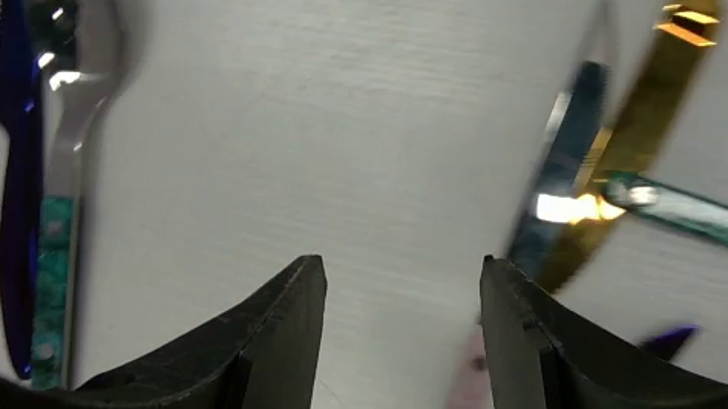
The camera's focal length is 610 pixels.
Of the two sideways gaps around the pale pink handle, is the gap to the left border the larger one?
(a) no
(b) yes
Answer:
b
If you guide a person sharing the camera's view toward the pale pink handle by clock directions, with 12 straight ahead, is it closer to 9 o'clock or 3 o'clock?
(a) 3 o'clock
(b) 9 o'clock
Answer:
a
